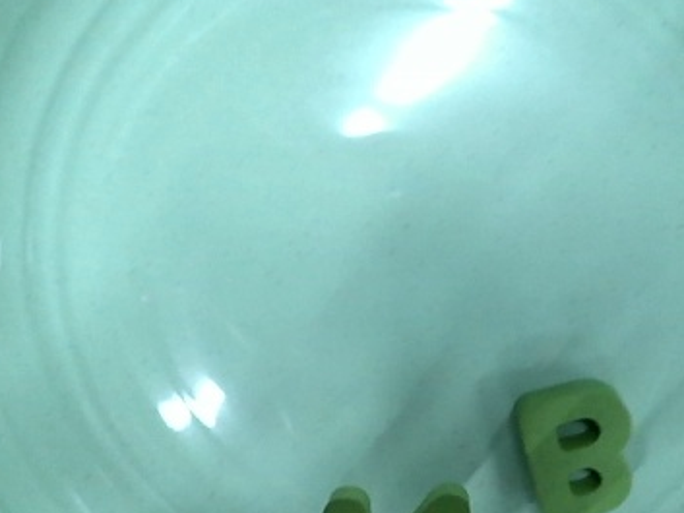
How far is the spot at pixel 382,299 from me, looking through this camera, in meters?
approx. 0.169 meters

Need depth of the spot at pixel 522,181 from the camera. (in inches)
approx. 6.3 inches

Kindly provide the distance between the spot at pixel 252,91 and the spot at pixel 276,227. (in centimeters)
approx. 2.9 centimeters

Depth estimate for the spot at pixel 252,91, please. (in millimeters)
approx. 166 millimeters

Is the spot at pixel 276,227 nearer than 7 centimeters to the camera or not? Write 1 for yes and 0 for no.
0

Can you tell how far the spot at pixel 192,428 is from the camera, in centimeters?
approx. 17.8 centimeters

